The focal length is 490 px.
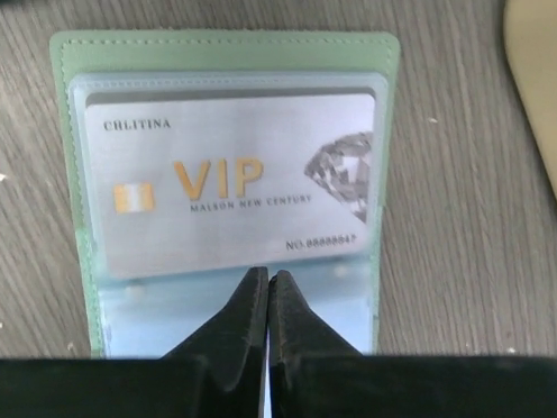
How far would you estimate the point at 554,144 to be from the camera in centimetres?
16.6

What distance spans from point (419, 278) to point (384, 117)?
0.067 metres

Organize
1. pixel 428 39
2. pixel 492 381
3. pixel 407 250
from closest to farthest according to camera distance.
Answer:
pixel 492 381 < pixel 428 39 < pixel 407 250

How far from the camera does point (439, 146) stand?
176 mm

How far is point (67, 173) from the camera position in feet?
0.478

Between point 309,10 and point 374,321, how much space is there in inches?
4.45

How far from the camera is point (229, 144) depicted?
145 millimetres

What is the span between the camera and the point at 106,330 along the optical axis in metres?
0.159

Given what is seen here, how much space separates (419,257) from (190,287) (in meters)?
0.088

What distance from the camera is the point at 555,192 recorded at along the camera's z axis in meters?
0.184

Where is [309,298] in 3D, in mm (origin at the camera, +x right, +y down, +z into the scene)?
(11, 32, 171)

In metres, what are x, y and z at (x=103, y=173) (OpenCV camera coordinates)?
(-0.050, -0.010, 0.140)

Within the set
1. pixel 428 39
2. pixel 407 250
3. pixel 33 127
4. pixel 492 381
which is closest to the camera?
pixel 492 381

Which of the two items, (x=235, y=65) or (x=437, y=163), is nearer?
(x=235, y=65)

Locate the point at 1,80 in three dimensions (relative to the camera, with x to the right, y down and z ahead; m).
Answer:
(-0.078, -0.036, 0.137)

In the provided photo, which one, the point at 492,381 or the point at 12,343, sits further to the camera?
the point at 12,343

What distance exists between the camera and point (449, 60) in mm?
168

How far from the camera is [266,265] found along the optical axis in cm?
16.2

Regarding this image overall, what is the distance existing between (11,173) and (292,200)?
0.085 m

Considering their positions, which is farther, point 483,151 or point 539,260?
point 539,260

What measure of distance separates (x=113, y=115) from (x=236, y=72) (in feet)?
0.126

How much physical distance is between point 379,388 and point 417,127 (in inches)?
5.96

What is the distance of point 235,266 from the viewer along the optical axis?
0.159m
